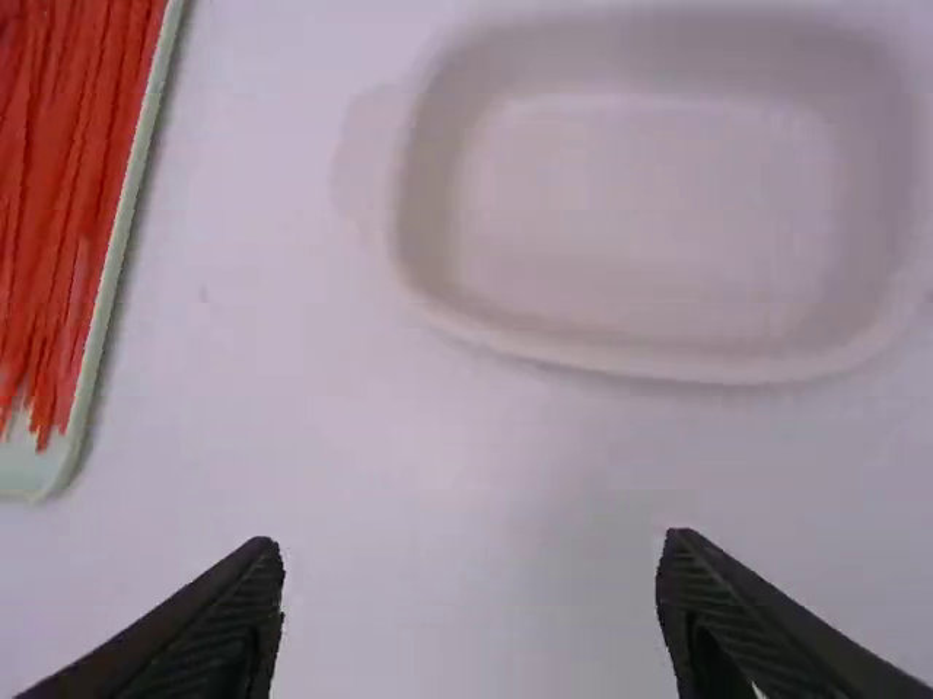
EE-frame delta to the shallow plastic dish seen at (668, 192) ... 84 millimetres to the right, 29 millimetres up and 179 millimetres forward
